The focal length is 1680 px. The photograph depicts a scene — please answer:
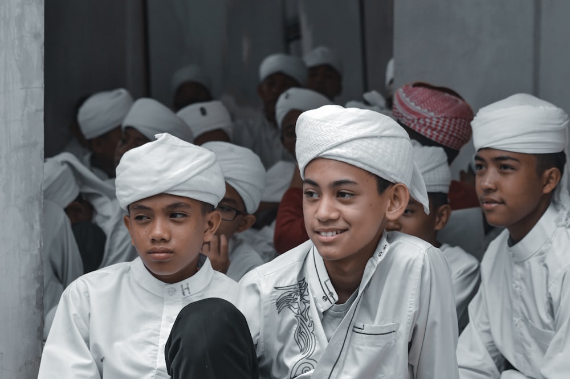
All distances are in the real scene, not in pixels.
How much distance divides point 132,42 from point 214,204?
8392 mm

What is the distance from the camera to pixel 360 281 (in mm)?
5629

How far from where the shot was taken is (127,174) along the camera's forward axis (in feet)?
20.2

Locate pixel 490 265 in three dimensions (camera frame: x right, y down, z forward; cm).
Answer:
(91, 33, 741)

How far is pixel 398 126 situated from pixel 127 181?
109 cm

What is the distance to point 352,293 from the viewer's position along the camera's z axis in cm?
562

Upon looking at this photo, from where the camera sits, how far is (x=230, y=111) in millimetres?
16391

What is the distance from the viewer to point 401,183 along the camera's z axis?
5543 mm

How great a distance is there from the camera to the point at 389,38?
1666 centimetres

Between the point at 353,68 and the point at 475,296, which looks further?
the point at 353,68

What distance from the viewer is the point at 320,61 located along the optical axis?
15625 mm

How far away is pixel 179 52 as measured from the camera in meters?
16.1

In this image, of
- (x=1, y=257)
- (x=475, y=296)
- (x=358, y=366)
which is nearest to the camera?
(x=358, y=366)

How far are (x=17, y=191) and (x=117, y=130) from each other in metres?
5.43

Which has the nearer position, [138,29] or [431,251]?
[431,251]

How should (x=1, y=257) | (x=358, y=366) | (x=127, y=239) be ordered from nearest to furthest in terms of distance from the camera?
(x=358, y=366), (x=1, y=257), (x=127, y=239)

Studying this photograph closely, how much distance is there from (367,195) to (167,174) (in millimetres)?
993

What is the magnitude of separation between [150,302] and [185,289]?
14 cm

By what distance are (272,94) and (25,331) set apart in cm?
791

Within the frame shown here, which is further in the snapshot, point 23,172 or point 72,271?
point 72,271

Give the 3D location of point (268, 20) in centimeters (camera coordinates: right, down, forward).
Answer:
(-16, -165, 1650)

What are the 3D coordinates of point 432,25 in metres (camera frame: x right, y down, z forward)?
(0.85, -0.95, 9.72)

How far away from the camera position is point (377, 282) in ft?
18.2
